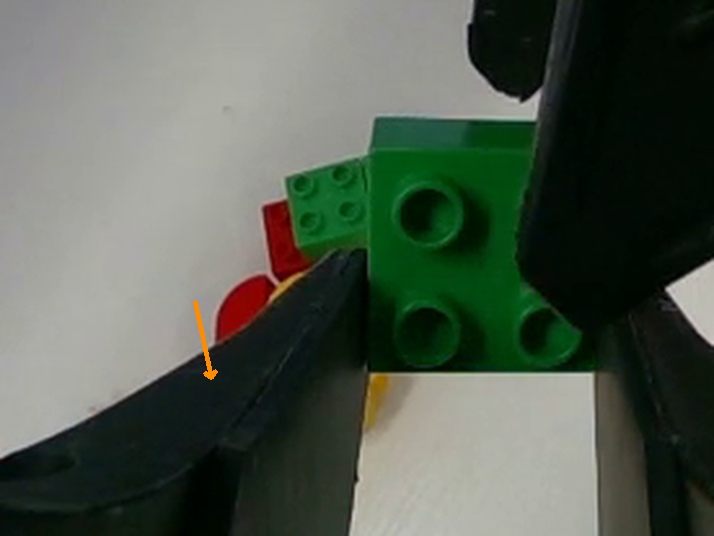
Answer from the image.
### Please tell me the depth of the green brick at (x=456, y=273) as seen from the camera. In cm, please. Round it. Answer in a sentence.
It's 13cm away.

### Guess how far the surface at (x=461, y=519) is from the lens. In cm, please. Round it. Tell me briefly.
Around 39cm.

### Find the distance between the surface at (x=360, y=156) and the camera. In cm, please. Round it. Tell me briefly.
45cm.

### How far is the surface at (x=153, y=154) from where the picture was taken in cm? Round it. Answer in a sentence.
I'd say 47cm.

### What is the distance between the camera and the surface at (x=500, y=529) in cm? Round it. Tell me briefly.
38cm from the camera.

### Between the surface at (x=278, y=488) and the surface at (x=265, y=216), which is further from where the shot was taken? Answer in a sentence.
The surface at (x=265, y=216) sits farther back.

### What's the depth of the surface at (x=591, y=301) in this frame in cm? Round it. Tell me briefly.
11cm or so.

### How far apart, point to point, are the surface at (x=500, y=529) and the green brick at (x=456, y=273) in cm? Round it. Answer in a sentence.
The distance is about 28cm.

